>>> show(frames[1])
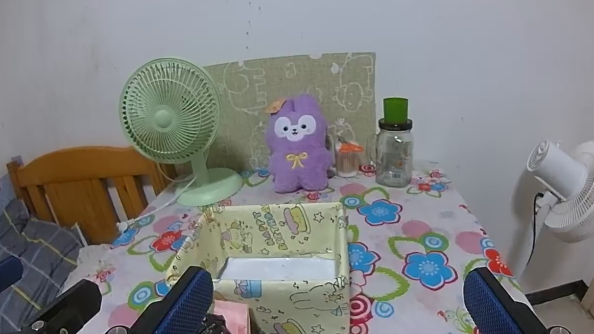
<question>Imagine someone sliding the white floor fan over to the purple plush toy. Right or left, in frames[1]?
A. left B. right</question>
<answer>A</answer>
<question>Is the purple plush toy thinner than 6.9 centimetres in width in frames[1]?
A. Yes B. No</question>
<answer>B</answer>
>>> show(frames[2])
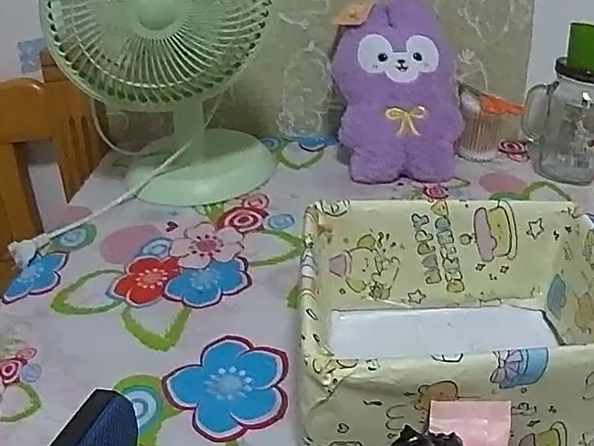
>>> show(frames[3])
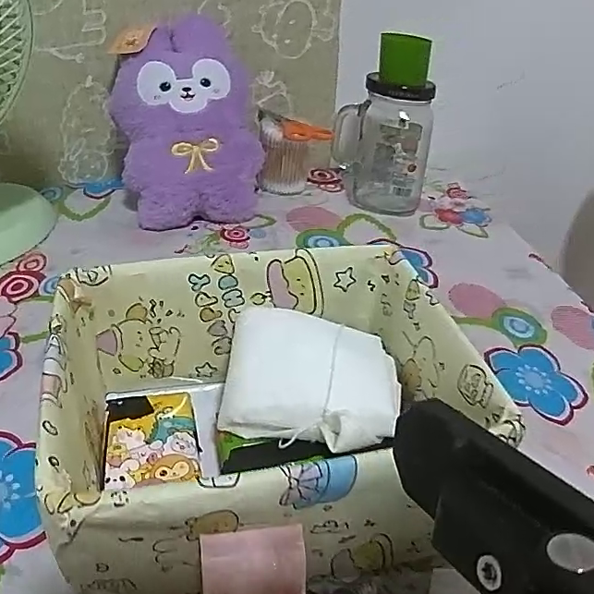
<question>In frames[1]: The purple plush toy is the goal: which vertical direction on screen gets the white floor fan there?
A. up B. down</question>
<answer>A</answer>
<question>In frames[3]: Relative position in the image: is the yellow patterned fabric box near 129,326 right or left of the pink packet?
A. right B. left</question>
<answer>B</answer>
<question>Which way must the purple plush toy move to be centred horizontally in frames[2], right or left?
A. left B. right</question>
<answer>A</answer>
